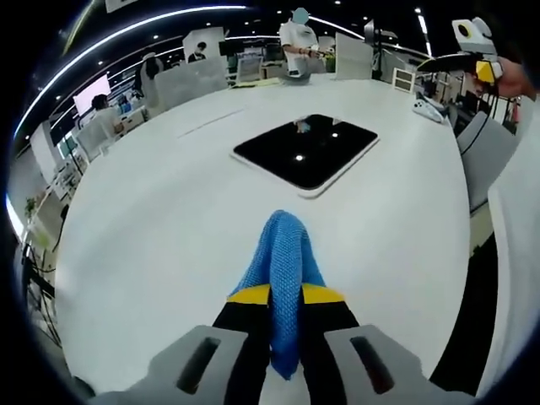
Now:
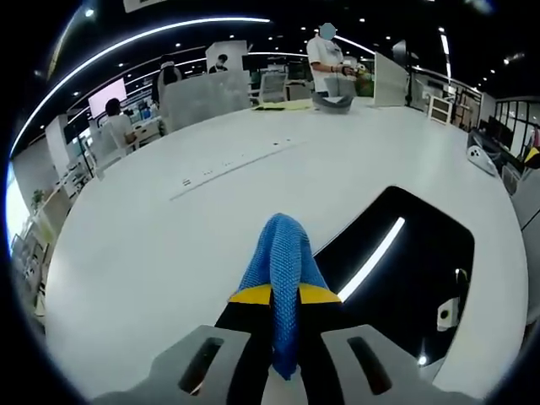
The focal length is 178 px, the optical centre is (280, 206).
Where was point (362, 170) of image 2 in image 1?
[297, 112]
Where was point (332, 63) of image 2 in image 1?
[302, 45]
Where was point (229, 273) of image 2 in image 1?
[213, 153]
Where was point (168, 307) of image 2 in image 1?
[178, 172]
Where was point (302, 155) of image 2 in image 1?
[260, 109]
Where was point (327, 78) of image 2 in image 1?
[296, 59]
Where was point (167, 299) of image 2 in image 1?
[178, 170]
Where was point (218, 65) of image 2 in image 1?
[197, 52]
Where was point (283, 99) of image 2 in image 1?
[258, 79]
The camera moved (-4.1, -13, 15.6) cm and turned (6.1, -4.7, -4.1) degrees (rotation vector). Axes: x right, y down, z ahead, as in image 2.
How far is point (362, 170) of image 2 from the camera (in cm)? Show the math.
Match in image 1: (297, 112)
Lens distortion: too large to triangulate
Depth by eye ≈ 26.5 cm
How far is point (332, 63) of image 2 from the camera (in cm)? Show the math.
Match in image 1: (302, 45)
Lens distortion: too large to triangulate
Depth by eye ≈ 111.8 cm
